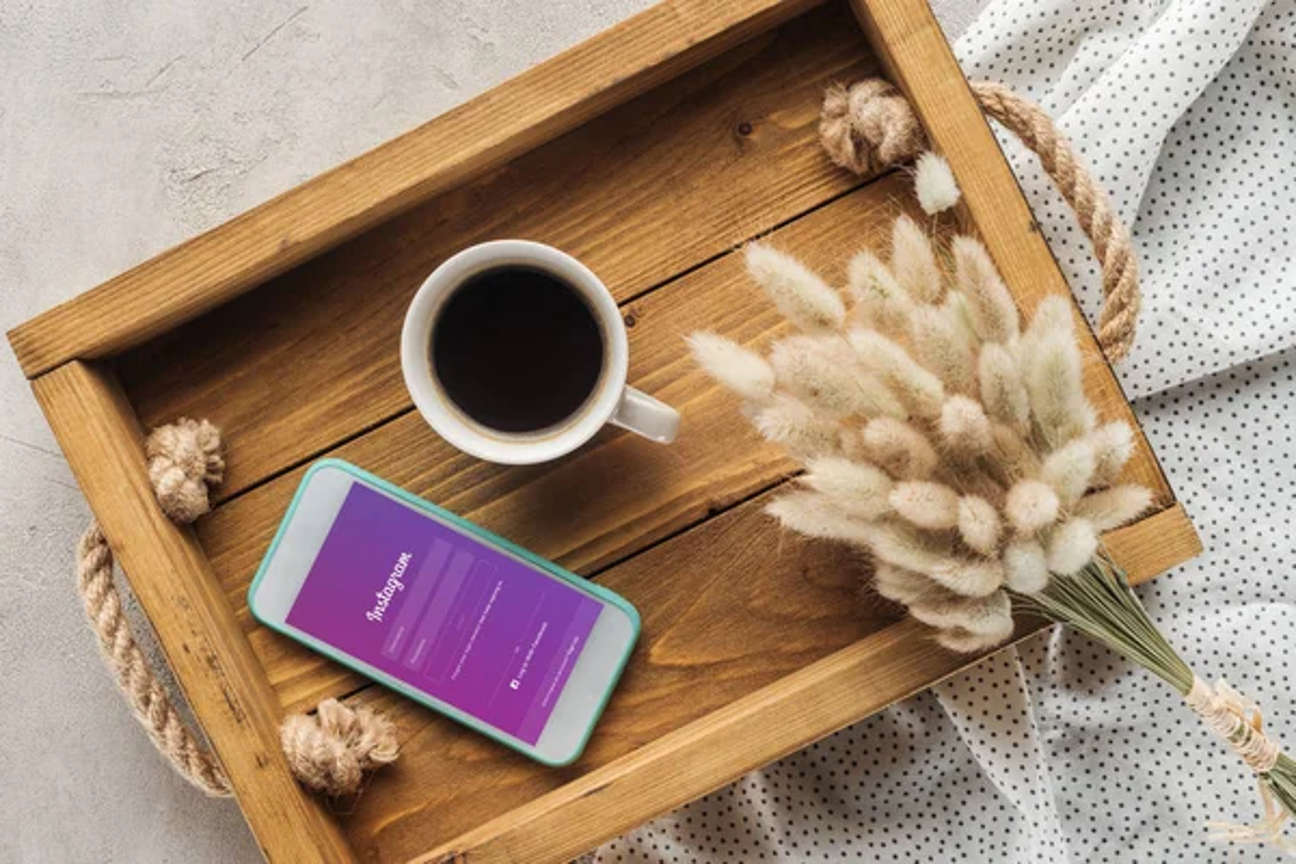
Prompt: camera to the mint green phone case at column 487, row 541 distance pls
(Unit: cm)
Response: Its depth is about 72.7 centimeters.

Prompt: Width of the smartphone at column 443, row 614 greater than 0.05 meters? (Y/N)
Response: Y

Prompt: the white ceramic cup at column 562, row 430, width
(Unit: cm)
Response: About 7.9 centimeters across.

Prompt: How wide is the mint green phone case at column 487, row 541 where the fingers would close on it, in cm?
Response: That'd be about 6.9 centimeters.

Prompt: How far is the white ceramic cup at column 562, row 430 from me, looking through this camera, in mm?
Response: Maybe 703 millimeters.

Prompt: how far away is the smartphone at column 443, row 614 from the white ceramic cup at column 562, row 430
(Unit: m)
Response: It's about 0.089 meters.

